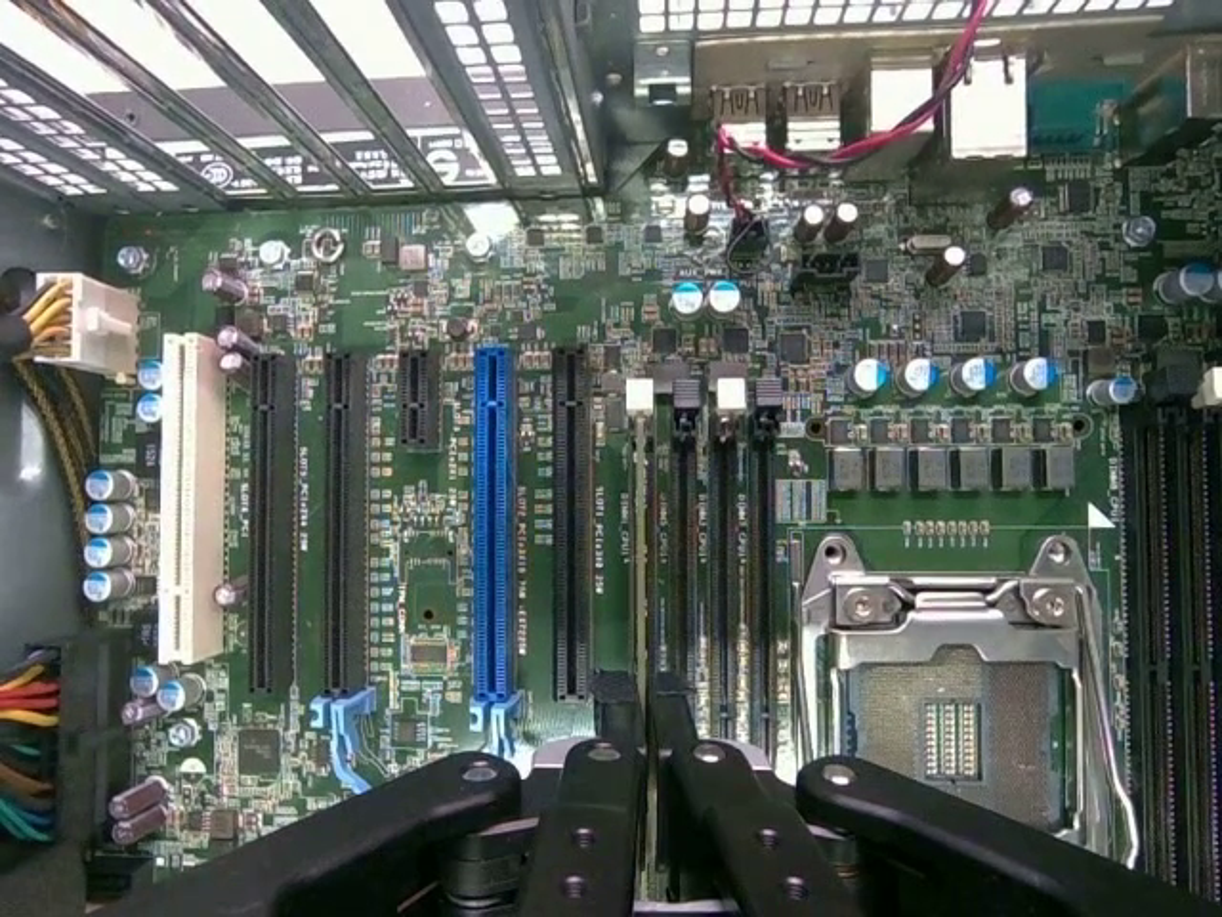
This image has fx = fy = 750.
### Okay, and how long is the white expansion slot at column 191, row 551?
around 8.5cm

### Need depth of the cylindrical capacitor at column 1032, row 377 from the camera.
around 18.5cm

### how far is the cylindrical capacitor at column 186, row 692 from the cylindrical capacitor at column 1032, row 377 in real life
around 23.4cm

